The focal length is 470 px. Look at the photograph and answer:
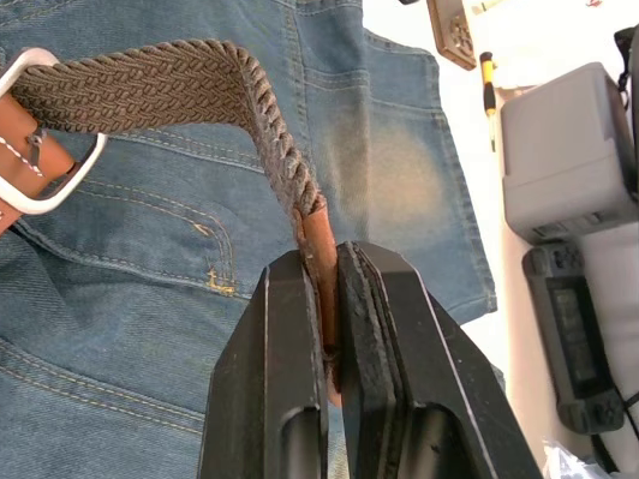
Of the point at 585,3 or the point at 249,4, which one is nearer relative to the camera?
the point at 249,4

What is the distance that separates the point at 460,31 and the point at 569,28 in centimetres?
13.9

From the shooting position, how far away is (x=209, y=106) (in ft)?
0.430

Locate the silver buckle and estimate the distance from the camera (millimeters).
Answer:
(22, 131), 140 millimeters

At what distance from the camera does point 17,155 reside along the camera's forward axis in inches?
5.50

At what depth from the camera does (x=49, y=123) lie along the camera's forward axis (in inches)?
5.72

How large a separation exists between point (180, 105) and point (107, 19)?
159mm

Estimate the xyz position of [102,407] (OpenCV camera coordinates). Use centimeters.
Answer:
(-9.2, 7.1, 19.6)

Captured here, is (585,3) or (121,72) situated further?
(585,3)

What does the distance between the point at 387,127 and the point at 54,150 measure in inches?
12.09

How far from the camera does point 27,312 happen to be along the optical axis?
0.183 m

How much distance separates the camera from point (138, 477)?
0.201 metres

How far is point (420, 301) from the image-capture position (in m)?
0.071

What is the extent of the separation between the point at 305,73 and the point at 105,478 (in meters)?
0.285

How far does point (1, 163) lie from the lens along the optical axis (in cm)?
13.6

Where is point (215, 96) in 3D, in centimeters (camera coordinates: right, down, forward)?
(-2.8, -3.9, 12.7)

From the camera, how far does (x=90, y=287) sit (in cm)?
20.3

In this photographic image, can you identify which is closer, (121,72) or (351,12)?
(121,72)
